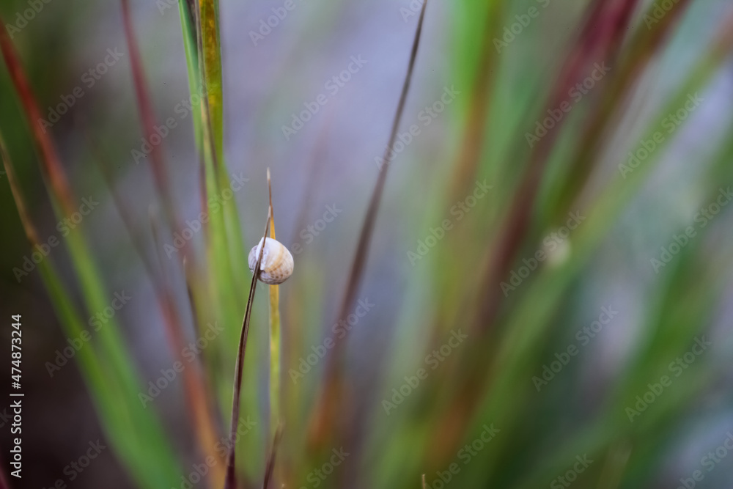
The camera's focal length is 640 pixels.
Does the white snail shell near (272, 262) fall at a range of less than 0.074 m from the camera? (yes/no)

No

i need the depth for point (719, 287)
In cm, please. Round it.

~22 cm

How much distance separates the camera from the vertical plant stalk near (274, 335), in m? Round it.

~0.16 m

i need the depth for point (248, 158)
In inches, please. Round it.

~9 in

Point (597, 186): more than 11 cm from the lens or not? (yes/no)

Yes

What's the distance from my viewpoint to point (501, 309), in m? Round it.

~0.21 m

